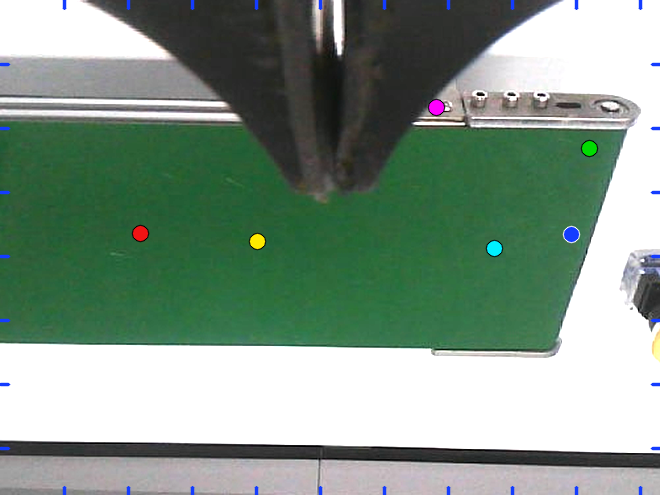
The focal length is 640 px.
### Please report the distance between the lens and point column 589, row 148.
About 31.3 cm.

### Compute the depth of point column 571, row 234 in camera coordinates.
Maybe 34.4 cm.

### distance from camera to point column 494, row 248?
About 35.0 cm.

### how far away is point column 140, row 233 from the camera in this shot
34.9 cm, roughly.

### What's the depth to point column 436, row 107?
Approximately 31.3 cm.

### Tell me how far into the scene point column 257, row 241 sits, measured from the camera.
Maybe 35.1 cm.

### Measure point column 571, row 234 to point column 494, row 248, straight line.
Somewhere around 4.0 cm.

